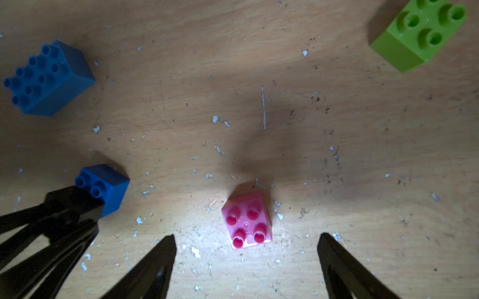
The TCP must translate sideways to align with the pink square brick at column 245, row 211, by 2 mm to the right.
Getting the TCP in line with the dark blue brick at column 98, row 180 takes 121 mm to the left and 3 mm up.
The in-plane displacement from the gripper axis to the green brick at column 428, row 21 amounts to 113 mm to the right and 107 mm up.
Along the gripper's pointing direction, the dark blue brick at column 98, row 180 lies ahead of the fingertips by 51 mm.
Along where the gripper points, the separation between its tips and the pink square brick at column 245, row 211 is 29 mm.
